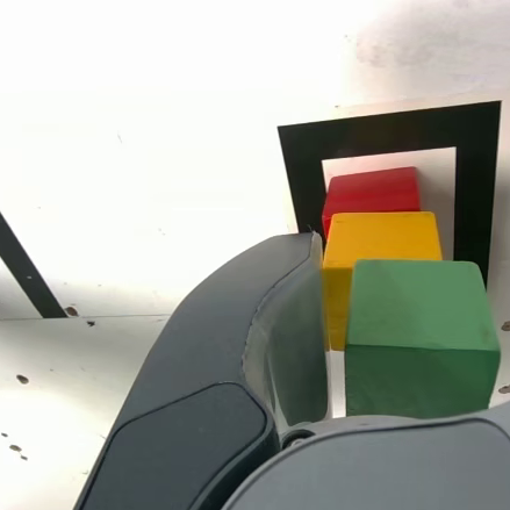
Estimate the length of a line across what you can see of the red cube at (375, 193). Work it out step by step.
Physical size: about 4.2 cm
Opposite edges: (323, 209), (416, 182)
Apparent size = sqrt((416 - 323)^2 + (209 - 182)^2) = 97 px
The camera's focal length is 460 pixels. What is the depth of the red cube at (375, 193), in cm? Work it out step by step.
Distance = focal length * physical size / apparent size = 460 * 4.2 / 97 = 19.9 cm
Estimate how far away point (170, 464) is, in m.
0.064
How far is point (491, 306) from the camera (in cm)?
25.2
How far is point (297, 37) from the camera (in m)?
0.184
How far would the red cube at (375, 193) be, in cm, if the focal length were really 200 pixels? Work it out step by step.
Distance = focal length * physical size / apparent size = 200 * 4.2 / 97 = 8.7 cm
